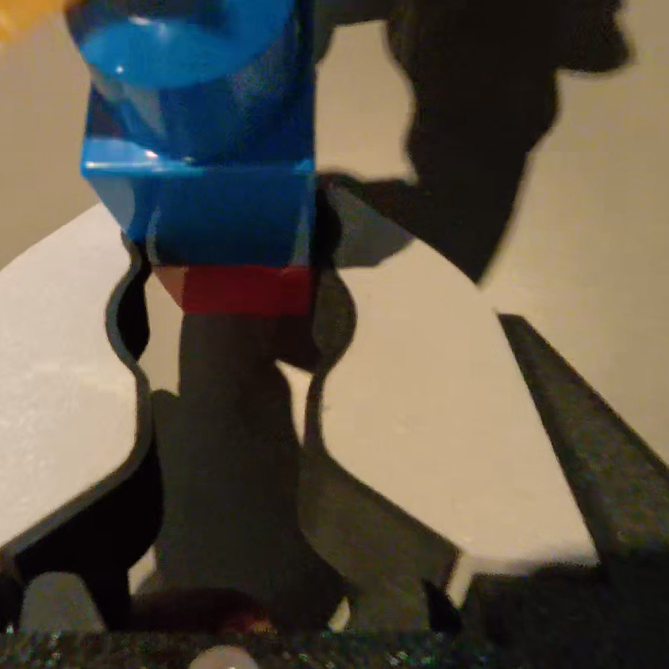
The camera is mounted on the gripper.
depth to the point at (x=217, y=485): 15.1 centimeters
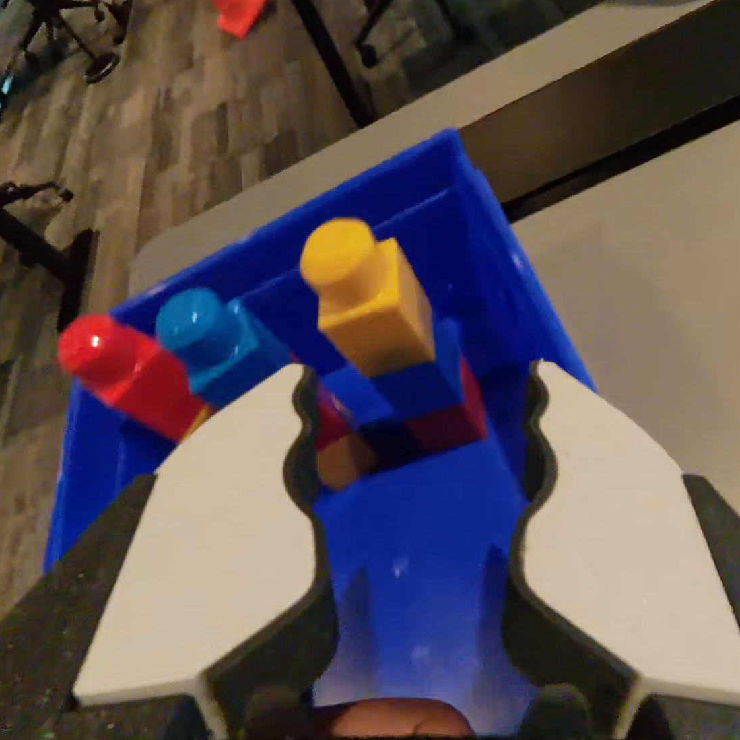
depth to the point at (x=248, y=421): 10.8 centimeters
